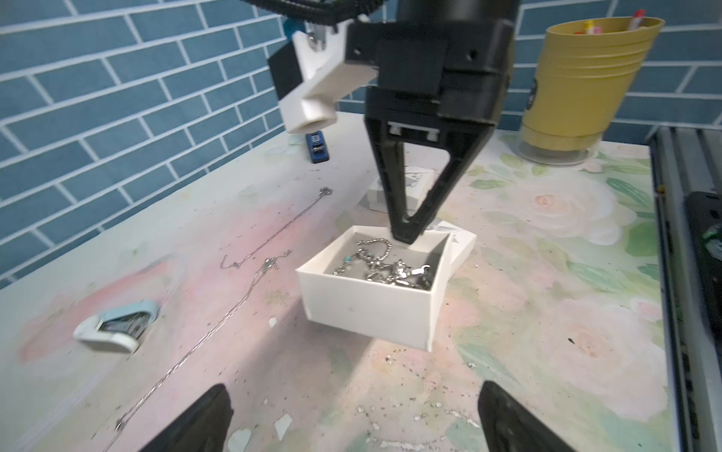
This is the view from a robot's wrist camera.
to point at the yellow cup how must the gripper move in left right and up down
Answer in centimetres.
Right: 29 cm and up: 12 cm
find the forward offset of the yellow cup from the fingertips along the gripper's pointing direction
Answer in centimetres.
31 cm
